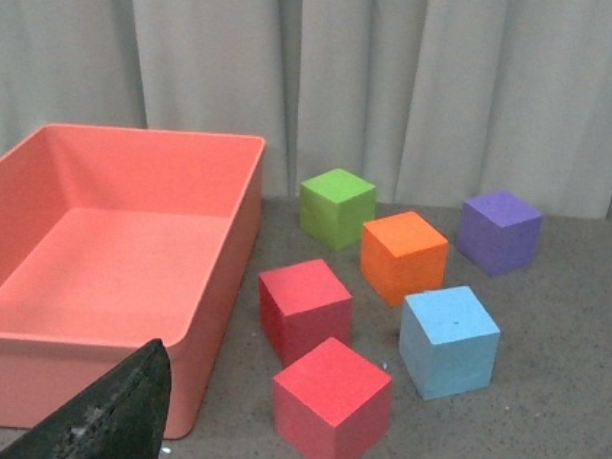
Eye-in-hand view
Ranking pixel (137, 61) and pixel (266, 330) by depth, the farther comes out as pixel (137, 61).
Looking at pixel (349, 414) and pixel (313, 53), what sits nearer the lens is pixel (349, 414).
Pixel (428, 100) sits 26 inches from the camera.
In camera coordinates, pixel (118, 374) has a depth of 3 inches.
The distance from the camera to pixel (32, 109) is 30 inches.
